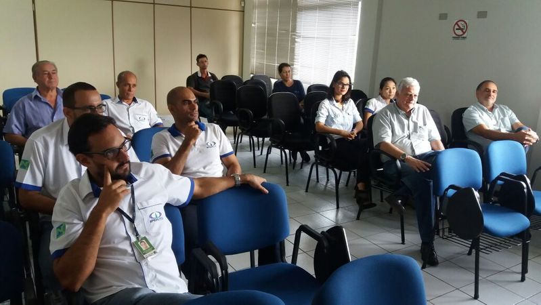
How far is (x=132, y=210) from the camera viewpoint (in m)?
1.54

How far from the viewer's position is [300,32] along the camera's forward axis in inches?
291

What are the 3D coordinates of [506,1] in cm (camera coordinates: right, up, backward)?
(241, 155, -421)

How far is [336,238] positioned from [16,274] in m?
1.28

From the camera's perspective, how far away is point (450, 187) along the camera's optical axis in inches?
110

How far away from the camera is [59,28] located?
23.8ft

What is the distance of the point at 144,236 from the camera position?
153 cm

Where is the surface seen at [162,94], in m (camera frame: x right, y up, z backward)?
(-2.24, 1.21, -8.59)

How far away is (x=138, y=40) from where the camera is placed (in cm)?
808

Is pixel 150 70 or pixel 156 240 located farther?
pixel 150 70

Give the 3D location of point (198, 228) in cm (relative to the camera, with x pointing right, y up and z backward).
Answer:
(-33, -35, -189)

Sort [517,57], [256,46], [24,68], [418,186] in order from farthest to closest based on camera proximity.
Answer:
[256,46], [24,68], [517,57], [418,186]

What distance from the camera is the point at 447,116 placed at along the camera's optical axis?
4.91 metres

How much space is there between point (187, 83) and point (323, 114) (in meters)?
3.37

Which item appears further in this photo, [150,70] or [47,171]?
[150,70]

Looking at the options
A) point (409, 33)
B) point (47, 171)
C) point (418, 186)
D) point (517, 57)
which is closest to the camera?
point (47, 171)

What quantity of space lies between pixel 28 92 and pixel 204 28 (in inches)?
183

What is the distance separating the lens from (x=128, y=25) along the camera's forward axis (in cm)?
793

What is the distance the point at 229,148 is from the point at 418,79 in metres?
3.38

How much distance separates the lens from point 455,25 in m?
4.69

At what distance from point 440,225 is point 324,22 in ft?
13.7

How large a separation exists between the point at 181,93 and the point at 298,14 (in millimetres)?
5412

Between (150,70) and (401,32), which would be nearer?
(401,32)
